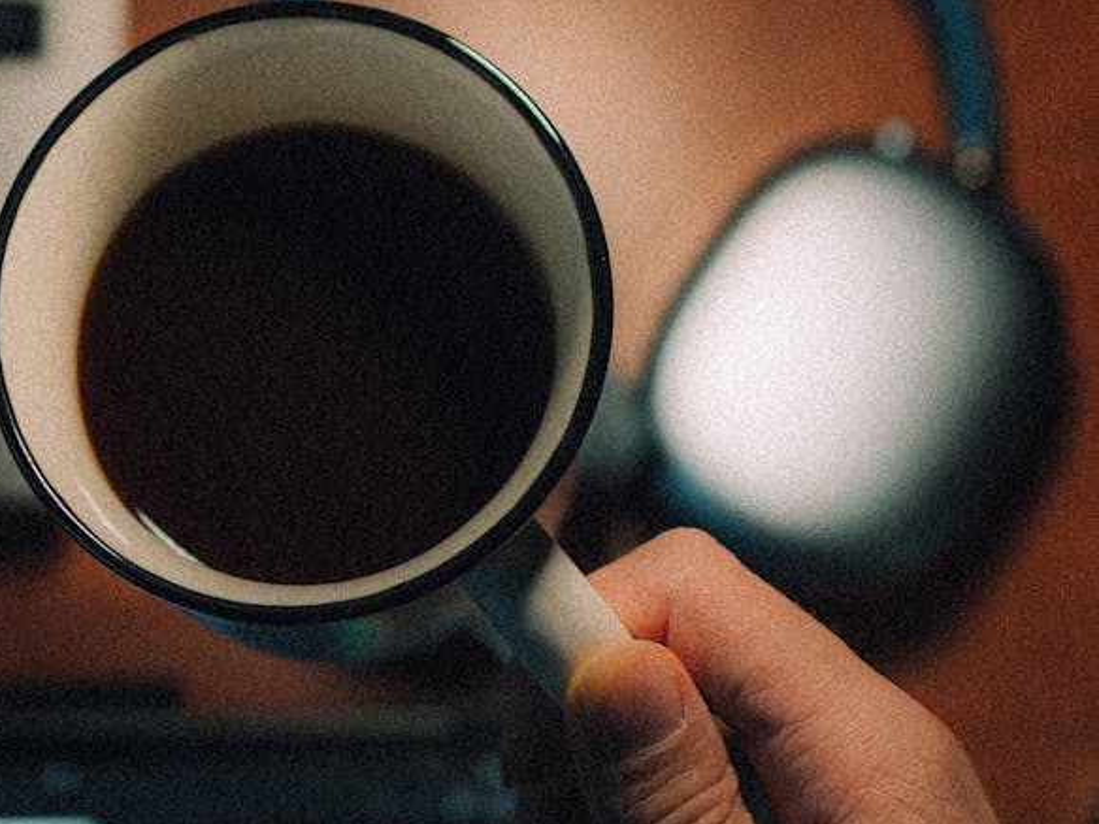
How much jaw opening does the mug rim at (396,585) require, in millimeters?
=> Somewhere near 89 mm.
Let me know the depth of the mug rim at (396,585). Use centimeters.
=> That's 38.4 cm.
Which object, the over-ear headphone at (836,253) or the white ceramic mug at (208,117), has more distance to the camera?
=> Looks like the over-ear headphone.
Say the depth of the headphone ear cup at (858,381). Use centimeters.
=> Depth: 51.5 cm.
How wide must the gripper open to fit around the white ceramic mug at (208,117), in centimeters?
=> The white ceramic mug at (208,117): about 9.5 cm.
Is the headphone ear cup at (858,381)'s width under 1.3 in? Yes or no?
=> No
